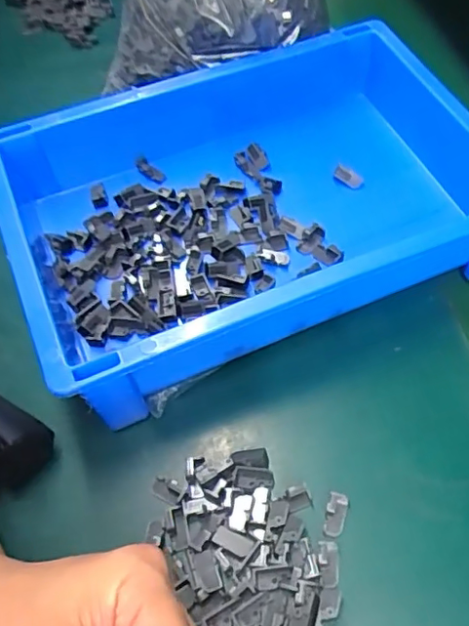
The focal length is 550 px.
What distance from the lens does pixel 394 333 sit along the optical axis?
0.351m

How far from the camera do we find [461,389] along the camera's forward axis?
32.5 centimetres

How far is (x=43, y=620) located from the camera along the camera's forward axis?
0.181 metres

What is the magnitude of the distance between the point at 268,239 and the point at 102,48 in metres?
0.311

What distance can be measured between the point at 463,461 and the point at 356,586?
0.300 ft

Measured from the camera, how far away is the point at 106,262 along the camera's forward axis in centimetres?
38.4

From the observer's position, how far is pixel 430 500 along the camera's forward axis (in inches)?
11.51

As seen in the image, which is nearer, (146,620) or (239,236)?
(146,620)

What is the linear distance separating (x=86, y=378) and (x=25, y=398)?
0.085 meters

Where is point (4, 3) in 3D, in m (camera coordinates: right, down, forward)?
(-0.235, -0.318, 0.614)

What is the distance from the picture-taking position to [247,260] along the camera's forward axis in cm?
37.4

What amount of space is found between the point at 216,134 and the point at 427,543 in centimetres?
32.8

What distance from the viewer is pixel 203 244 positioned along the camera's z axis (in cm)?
38.1

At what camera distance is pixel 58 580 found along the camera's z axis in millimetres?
194

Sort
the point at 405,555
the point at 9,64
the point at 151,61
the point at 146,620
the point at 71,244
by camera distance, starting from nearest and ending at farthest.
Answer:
the point at 146,620 < the point at 405,555 < the point at 71,244 < the point at 151,61 < the point at 9,64

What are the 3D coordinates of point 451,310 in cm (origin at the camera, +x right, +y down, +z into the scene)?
(14.7, -0.2, 36.2)

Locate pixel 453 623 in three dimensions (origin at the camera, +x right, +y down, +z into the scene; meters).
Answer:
(0.109, 0.154, 0.258)

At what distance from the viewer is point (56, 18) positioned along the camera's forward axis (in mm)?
586

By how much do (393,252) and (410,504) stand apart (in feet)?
0.463

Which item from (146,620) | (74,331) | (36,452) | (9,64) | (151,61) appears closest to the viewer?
(146,620)

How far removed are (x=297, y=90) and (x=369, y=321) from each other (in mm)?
205

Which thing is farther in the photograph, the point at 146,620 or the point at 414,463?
the point at 414,463
